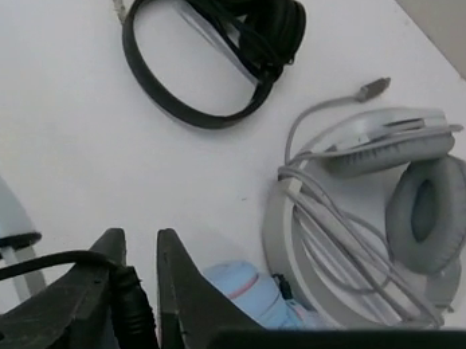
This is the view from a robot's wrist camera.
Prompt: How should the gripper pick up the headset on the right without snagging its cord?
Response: Grip the bare part of the headband, clear of the looped cable, and lift slowly.

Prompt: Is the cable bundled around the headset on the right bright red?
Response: No, it's light grey.

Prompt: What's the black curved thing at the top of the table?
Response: A pair of headphones.

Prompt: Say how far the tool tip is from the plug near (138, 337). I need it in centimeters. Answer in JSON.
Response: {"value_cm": 3.8}

